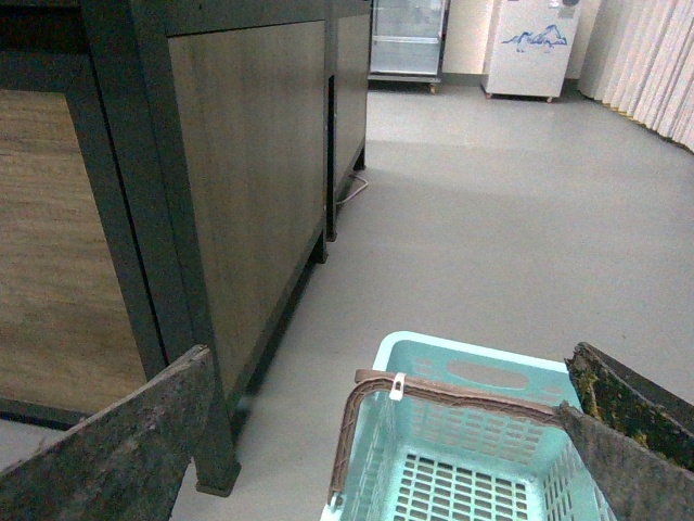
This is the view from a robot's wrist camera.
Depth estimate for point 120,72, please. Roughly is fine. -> 315 mm
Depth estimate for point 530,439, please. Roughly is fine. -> 568 mm
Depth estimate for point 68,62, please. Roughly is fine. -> 319 mm
